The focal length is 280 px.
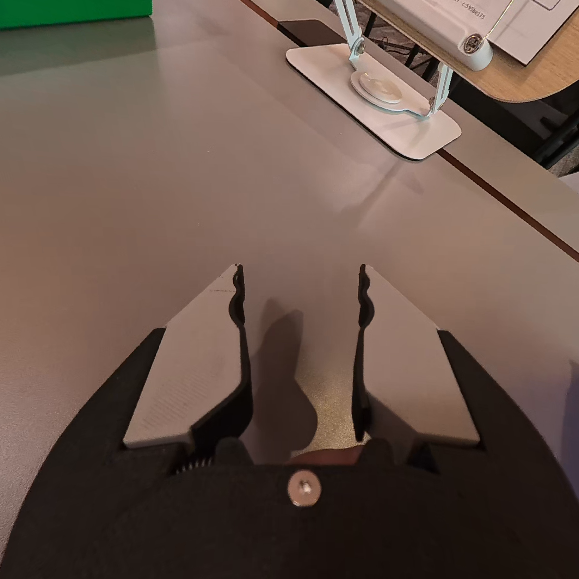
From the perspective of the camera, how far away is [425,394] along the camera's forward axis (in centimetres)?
6.9

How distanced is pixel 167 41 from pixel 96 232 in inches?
10.37

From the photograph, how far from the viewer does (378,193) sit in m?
0.276

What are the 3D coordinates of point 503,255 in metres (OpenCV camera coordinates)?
(0.220, -0.035, 0.279)

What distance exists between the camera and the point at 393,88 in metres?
0.379

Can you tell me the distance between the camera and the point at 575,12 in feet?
0.616

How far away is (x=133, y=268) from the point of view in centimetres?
17.6

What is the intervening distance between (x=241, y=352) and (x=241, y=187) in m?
0.182

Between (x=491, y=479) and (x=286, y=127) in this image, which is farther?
(x=286, y=127)

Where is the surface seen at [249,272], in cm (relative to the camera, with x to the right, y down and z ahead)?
(-2.6, -1.2, 19.5)

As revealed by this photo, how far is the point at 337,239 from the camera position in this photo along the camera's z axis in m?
0.231

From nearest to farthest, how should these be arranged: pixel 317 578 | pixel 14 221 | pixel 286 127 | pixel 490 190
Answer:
pixel 317 578 < pixel 14 221 < pixel 286 127 < pixel 490 190

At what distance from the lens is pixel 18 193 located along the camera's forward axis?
0.182 meters

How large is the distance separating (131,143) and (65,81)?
83 mm

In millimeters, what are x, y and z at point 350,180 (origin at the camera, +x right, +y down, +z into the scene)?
(61, -105, 274)

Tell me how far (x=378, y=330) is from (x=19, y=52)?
0.356m

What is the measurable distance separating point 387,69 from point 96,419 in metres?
0.546

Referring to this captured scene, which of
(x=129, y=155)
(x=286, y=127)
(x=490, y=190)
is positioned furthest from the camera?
(x=490, y=190)

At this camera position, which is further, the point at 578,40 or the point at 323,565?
the point at 578,40

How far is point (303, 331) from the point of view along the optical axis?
0.183m

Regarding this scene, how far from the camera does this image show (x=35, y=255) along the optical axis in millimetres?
166

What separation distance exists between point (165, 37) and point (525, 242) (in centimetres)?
45.0
